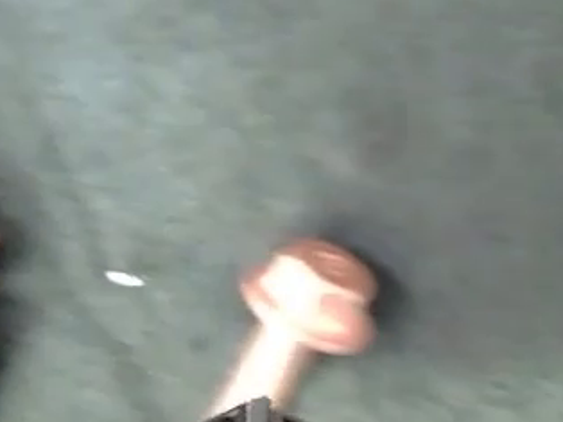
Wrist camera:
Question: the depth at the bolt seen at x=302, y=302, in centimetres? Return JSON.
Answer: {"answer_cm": 13.2}

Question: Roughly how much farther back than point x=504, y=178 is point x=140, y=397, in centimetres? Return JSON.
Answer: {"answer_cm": 2.1}

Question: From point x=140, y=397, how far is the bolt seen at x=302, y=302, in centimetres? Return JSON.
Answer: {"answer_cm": 4.0}

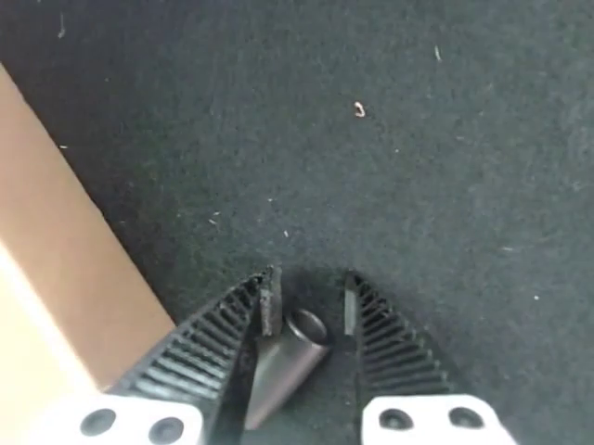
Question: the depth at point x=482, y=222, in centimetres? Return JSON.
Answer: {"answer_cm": 11.6}

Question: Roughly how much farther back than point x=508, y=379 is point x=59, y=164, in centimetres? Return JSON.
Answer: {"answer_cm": 3.2}

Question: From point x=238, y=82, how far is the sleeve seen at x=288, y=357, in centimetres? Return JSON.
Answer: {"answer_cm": 8.9}

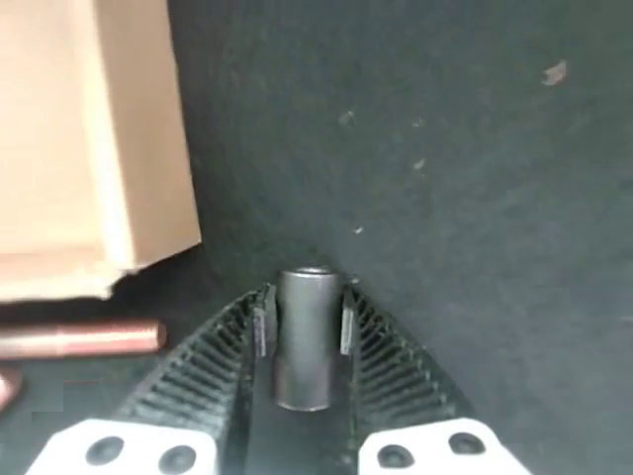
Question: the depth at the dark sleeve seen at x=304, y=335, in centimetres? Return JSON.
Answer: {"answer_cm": 12.4}

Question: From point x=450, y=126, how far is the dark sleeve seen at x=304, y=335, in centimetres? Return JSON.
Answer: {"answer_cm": 7.0}

